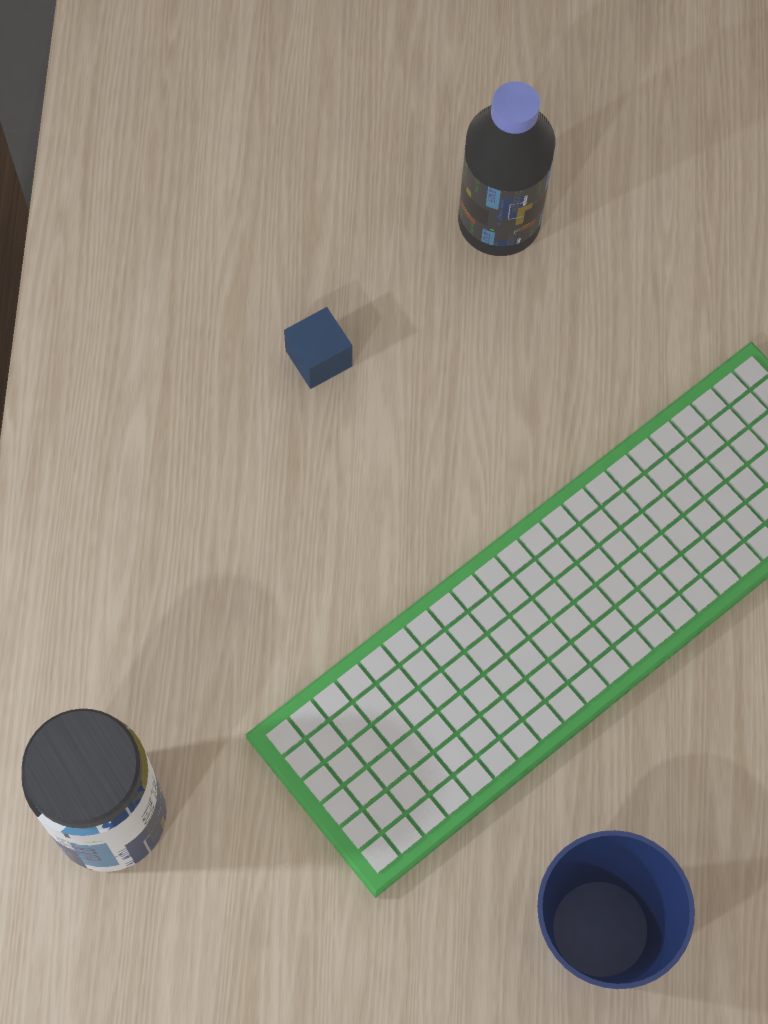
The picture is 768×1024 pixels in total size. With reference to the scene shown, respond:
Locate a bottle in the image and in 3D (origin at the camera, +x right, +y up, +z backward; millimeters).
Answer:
(506, 172), at (79, 218, -1281)

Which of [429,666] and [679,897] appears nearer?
[679,897]

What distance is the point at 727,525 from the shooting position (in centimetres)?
129.9

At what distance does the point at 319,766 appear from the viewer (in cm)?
124.4

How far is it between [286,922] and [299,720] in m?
0.124

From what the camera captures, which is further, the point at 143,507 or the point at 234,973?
the point at 143,507

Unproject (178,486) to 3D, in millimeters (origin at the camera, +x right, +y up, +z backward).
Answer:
(-136, 17, -1322)

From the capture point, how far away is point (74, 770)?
1.112 m

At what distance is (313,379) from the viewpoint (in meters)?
1.335

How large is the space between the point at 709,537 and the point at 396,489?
208 mm

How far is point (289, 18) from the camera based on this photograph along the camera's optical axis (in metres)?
1.448

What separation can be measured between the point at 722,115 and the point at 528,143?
22.2cm

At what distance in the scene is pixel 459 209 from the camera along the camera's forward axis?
137.5 centimetres

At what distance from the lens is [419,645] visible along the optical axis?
127.2 centimetres

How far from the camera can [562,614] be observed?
127.7 cm

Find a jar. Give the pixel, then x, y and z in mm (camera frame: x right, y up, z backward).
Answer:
(94, 789), at (-161, -154, -1108)

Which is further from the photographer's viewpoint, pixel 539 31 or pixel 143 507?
pixel 539 31

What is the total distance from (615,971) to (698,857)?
0.090 m

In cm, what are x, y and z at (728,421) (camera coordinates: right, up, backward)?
(22.9, 6.0, -132.5)
